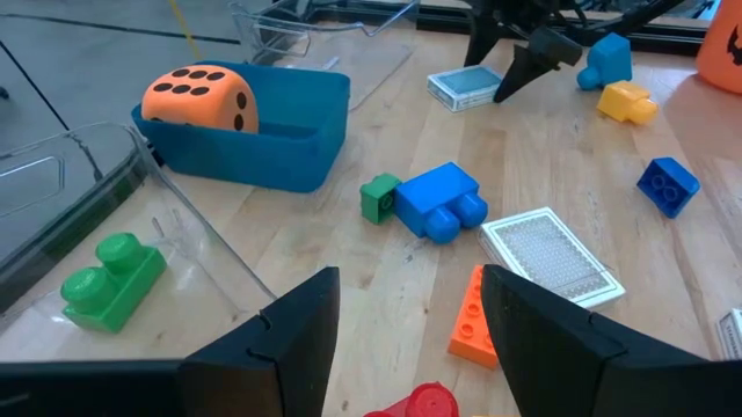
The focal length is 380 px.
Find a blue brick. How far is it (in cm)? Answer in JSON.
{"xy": [438, 204], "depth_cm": 30.5}
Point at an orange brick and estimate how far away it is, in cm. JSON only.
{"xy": [470, 345], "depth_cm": 23.3}
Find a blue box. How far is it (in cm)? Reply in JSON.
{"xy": [279, 158], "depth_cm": 32.8}
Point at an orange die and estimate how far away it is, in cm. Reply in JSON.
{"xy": [199, 96], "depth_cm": 33.2}
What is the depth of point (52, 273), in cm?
29.7
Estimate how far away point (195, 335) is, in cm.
26.0
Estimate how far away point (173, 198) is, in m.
0.358
